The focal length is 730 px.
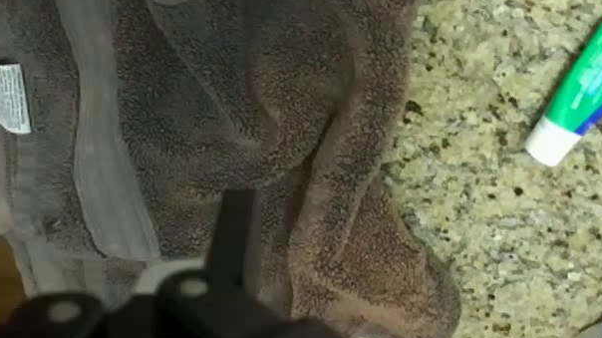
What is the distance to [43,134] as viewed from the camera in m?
0.477

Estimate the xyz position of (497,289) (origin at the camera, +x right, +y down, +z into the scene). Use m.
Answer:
(0.142, 0.086, 0.527)

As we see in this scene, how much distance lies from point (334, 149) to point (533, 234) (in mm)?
173

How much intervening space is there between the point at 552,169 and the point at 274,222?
0.182 meters

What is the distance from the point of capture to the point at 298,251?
439mm

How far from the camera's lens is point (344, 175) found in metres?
0.400

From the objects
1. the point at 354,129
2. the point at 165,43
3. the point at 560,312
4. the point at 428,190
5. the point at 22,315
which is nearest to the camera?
the point at 22,315

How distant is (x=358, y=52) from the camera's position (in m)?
0.380

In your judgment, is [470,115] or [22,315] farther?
[470,115]

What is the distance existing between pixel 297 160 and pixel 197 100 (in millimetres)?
71

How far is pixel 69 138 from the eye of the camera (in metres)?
0.468

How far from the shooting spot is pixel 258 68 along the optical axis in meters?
0.413

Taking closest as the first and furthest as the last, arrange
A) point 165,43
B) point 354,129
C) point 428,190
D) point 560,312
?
point 354,129
point 165,43
point 428,190
point 560,312

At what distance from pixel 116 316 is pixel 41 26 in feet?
1.205

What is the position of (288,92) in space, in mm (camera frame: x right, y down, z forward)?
(-7, -44, 417)

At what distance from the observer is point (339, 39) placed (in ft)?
1.281

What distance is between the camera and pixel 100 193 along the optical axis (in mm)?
467

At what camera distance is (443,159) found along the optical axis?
0.468m

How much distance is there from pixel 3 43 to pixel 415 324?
1.046 ft

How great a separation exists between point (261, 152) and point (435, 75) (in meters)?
0.117

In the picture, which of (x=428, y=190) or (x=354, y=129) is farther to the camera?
(x=428, y=190)

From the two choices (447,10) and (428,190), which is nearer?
(447,10)

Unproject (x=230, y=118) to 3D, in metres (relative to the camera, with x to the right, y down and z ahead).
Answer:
(-0.043, -0.031, 0.446)
